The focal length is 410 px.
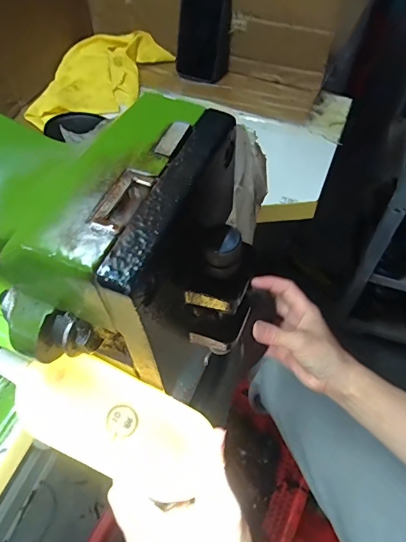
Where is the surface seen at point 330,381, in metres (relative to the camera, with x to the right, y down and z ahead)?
(0.137, 0.118, 0.439)

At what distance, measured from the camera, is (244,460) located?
40.96 inches

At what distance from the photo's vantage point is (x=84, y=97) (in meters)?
0.742

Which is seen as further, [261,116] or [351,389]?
[261,116]

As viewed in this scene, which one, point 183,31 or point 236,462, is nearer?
point 183,31

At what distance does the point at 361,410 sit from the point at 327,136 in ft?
1.422

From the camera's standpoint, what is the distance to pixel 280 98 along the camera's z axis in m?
0.730

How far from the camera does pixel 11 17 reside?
2.233ft

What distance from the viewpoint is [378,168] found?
4.362 ft

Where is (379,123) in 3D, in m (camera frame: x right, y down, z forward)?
(0.542, -0.451, 1.259)

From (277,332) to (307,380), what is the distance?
68mm

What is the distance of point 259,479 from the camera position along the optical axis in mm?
1027

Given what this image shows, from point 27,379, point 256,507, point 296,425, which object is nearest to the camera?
point 27,379

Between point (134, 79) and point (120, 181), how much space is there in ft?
2.449

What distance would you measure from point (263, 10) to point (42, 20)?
0.395 m

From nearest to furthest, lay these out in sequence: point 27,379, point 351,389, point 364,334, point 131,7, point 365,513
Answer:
point 27,379 → point 351,389 → point 365,513 → point 131,7 → point 364,334

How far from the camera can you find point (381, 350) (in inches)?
47.47

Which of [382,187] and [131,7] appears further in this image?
[382,187]

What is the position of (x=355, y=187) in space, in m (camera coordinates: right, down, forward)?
(0.521, -0.285, 1.398)

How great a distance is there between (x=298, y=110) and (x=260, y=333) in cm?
45.2

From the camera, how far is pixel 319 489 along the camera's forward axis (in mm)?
554

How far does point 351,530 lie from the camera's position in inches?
19.78

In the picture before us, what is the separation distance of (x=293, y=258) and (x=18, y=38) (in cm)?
110.5
